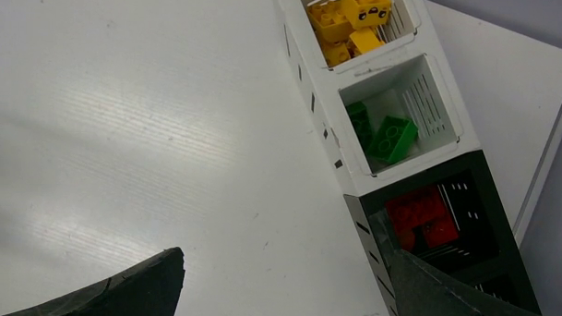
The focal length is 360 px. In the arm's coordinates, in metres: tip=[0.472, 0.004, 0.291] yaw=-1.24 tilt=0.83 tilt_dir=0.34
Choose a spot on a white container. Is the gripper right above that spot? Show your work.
White container: pixel (403, 79)
Going straight down, the gripper lands at: (299, 216)
Gap right in the image ≈ 0.101 m
Gap up in the image ≈ 0.137 m
Image right, in the arm's axes = (cos(yaw), sin(yaw)) = (cos(-1.24), sin(-1.24)) = (0.325, -0.946)
Image up, in the arm's axes = (-sin(yaw), cos(yaw)) = (0.946, 0.325)
Move = gap right × image right + gap up × image up = 0.101 × (0.325, -0.946) + 0.137 × (0.946, 0.325) = (0.162, -0.051) m
Target = tip + move = (0.472, 0.004) + (0.162, -0.051) = (0.634, -0.047) m
Length of the move = √(0.162² + (-0.051)²) = 0.170 m
Lined up (within 0.02 m)? 0.170 ≥ 0.02, so no
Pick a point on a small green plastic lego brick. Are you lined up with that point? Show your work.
Small green plastic lego brick: pixel (395, 137)
Going straight down, the gripper lands at: (299, 216)
Gap right in the image ≈ 0.097 m
Gap up in the image ≈ 0.083 m
Image right, in the arm's axes = (cos(yaw), sin(yaw)) = (cos(-1.24), sin(-1.24)) = (0.325, -0.946)
Image up, in the arm's axes = (-sin(yaw), cos(yaw)) = (0.946, 0.325)
Move = gap right × image right + gap up × image up = 0.097 × (0.325, -0.946) + 0.083 × (0.946, 0.325) = (0.110, -0.065) m
Target = tip + move = (0.472, 0.004) + (0.110, -0.065) = (0.582, -0.061) m
Length of the move = √(0.110² + (-0.065)²) = 0.128 m
Lined up (within 0.02 m)? 0.128 ≥ 0.02, so no
